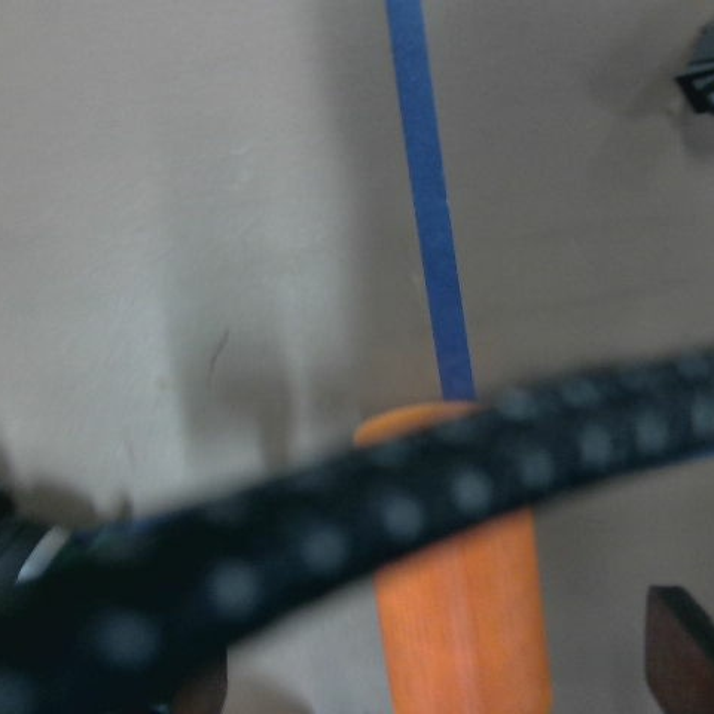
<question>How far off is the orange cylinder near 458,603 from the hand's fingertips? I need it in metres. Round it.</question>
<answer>0.02 m in a straight line.</answer>
